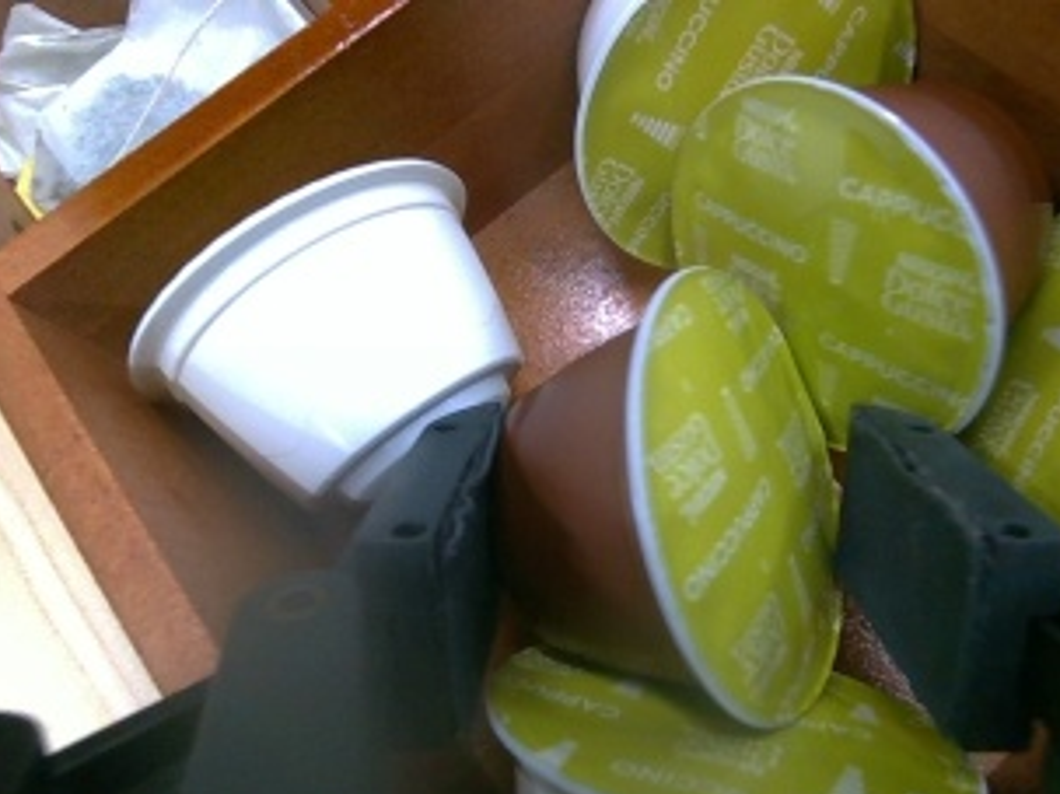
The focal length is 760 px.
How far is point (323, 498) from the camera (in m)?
0.10
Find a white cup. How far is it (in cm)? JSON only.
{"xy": [320, 323], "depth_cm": 9.2}
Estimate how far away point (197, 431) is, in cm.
11.5
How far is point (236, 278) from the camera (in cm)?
9.0
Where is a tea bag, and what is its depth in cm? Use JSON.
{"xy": [131, 68], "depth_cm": 12.3}
